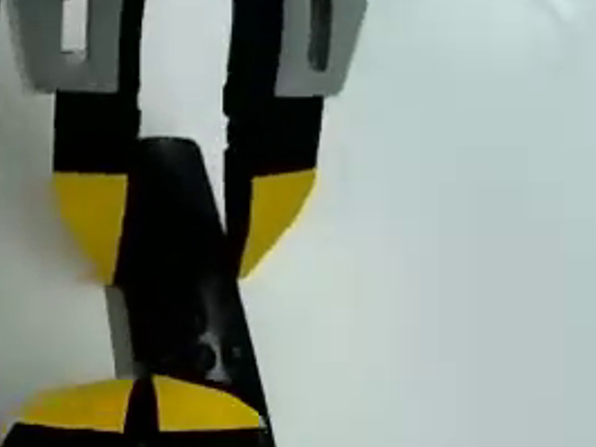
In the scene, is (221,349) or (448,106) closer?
(221,349)

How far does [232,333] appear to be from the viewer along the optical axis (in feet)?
0.48

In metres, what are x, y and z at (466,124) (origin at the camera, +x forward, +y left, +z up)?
(0.279, -0.108, 0.055)

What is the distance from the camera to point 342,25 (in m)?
0.12

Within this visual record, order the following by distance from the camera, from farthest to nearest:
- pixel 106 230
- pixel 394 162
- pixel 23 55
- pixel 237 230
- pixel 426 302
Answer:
pixel 394 162 > pixel 426 302 > pixel 237 230 > pixel 106 230 > pixel 23 55

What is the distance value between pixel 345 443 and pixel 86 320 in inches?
3.99

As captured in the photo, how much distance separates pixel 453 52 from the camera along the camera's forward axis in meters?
0.32

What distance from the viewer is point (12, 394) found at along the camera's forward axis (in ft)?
0.40

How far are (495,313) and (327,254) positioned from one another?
3.72 inches

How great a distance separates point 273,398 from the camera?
15.8 centimetres

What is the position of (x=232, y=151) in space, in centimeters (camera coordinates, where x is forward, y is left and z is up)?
(14.0, 1.9, 2.1)

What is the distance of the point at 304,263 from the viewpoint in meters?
0.19

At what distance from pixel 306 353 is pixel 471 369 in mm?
81

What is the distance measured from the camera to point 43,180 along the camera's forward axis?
160 mm

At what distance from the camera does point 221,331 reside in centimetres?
14.3

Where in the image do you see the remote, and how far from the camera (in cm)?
(181, 288), 14.2 cm

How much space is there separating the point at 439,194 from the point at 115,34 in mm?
182

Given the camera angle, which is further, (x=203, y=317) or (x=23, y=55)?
(x=203, y=317)
